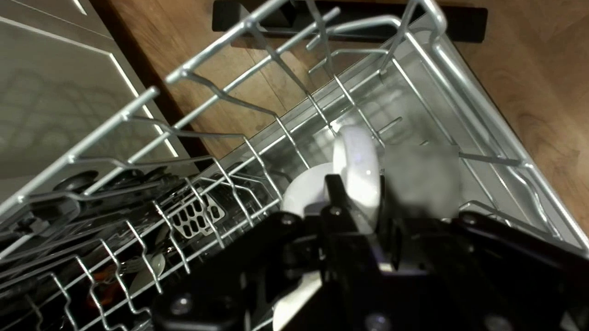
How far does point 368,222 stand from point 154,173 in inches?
10.36

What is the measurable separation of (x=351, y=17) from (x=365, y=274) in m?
0.828

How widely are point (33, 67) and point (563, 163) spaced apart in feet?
3.787

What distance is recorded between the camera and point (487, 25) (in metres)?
0.837

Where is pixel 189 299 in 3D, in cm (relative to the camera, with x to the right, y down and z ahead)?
(-2.7, 3.4, 8.5)

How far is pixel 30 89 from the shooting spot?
1.770 feet

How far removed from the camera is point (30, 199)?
0.195 meters

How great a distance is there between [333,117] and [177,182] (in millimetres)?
437

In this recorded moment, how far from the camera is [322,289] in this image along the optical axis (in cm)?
9.3

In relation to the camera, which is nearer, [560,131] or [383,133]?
[383,133]

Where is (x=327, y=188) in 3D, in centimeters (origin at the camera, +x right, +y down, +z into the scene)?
(1.4, 1.0, 15.5)

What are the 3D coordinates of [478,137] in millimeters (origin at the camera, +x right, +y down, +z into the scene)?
(370, -59, 685)

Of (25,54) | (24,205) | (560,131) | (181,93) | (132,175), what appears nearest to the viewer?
(24,205)

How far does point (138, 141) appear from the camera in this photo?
2.459 feet

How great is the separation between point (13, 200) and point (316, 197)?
0.171 meters

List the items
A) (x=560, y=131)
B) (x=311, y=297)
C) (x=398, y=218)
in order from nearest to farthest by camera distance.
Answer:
(x=311, y=297) < (x=398, y=218) < (x=560, y=131)

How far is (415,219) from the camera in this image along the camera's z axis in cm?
12.5

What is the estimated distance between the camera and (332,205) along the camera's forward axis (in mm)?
136

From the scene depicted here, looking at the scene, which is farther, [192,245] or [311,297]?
[192,245]

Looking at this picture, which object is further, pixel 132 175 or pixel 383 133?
pixel 383 133

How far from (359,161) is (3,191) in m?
0.462

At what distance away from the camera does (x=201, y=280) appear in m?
0.092

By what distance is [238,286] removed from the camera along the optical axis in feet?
0.300
